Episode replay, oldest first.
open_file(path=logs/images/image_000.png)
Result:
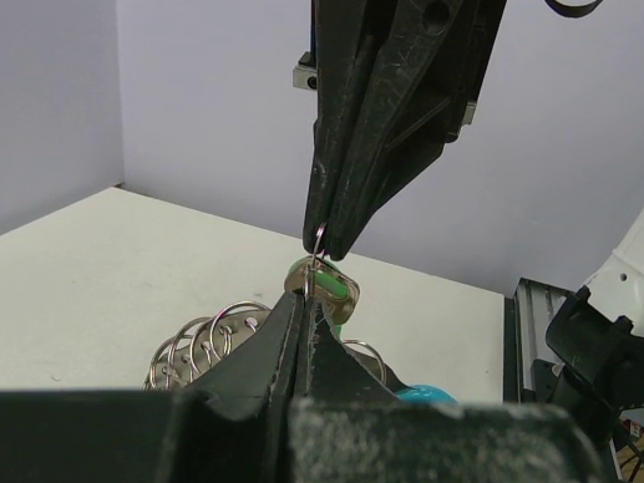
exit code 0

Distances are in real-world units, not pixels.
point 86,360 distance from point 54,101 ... 0.447 m.
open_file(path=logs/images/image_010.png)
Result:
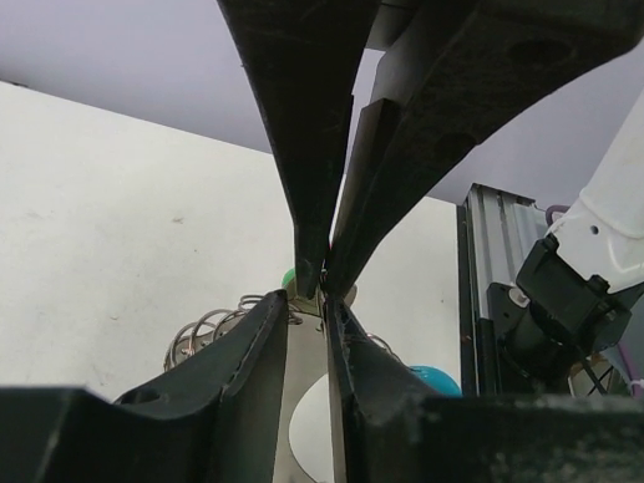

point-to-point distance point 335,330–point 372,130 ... 0.047 m.
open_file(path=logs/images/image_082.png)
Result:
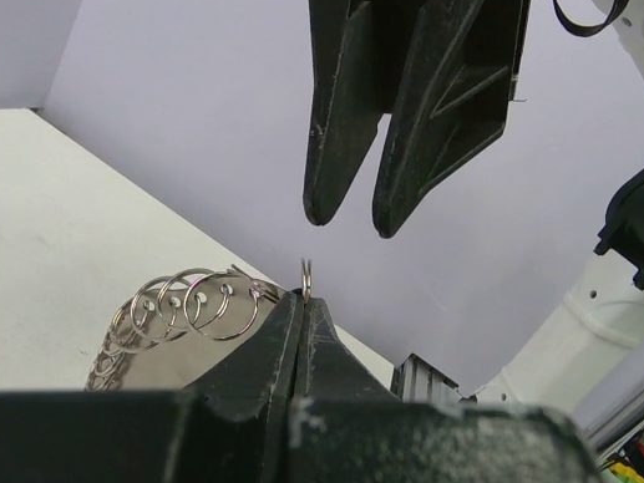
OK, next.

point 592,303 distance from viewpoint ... 0.391 m.
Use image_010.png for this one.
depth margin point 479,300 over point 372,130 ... 0.419 m.
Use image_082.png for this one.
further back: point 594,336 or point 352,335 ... Point 352,335.
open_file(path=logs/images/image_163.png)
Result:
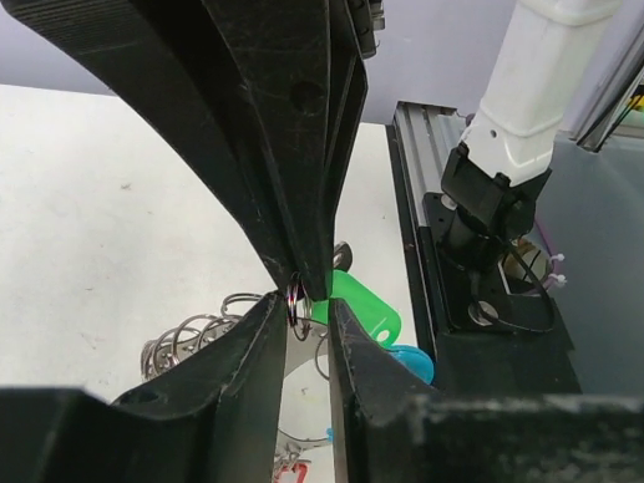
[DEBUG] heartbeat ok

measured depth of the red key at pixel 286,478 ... 0.367 m.
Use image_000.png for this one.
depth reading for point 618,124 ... 0.648 m.
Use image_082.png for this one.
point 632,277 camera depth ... 0.372 m.
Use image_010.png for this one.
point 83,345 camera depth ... 0.399 m.
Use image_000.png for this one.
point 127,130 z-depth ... 0.900 m.
